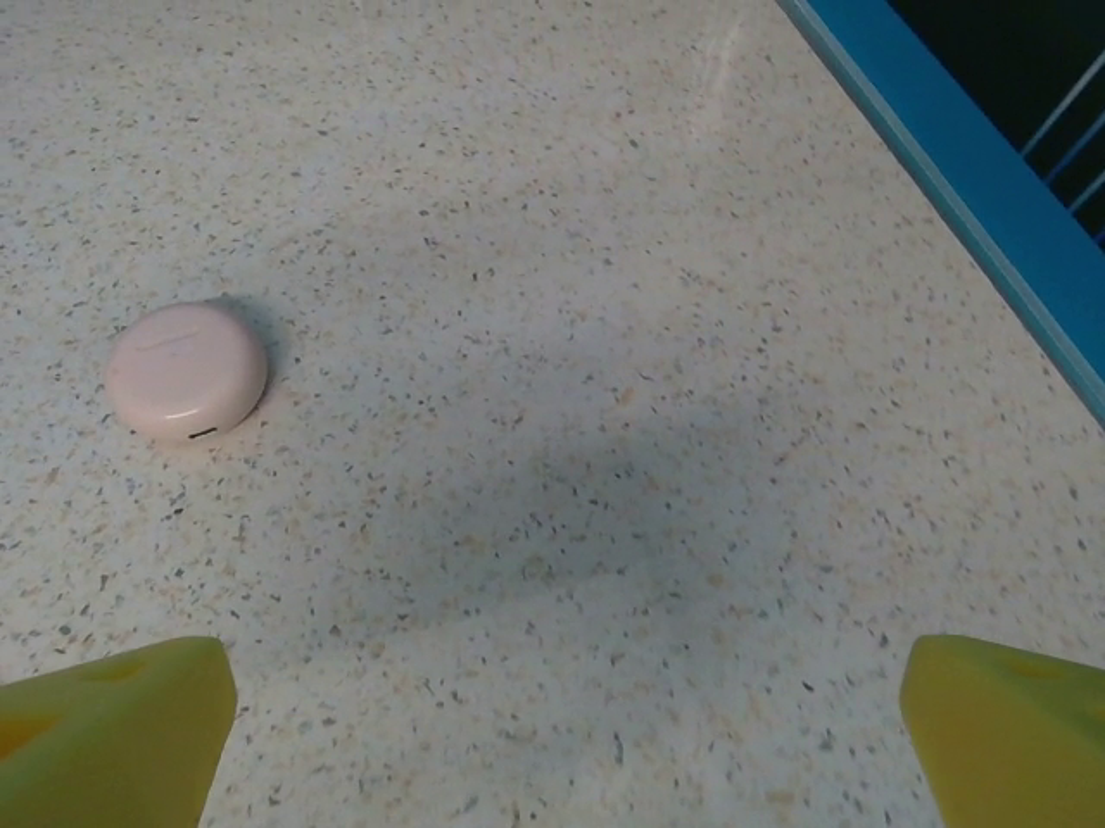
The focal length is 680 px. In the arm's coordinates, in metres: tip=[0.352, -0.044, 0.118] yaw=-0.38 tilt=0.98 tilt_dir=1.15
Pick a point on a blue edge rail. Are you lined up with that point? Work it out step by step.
Blue edge rail: pixel (967, 190)
Going straight down, the gripper lands at: (544, 738)
Error right in the image ≈ 0.191 m
Error up in the image ≈ 0.224 m
Image right, in the arm's axes = (cos(yaw), sin(yaw)) = (cos(-0.38), sin(-0.38)) = (0.929, -0.371)
Image up, in the arm's axes = (-sin(yaw), cos(yaw)) = (0.371, 0.929)
Move = error right · image right + error up · image up = 0.191 · (0.929, -0.371) + 0.224 · (0.371, 0.929) = (0.261, 0.137) m
Target = tip + move = (0.352, -0.044) + (0.261, 0.137) = (0.613, 0.093) m
Length of the move = √(0.261² + 0.137²) = 0.295 m
Lined up (within 0.02 m)? 0.295 ≥ 0.02, so no
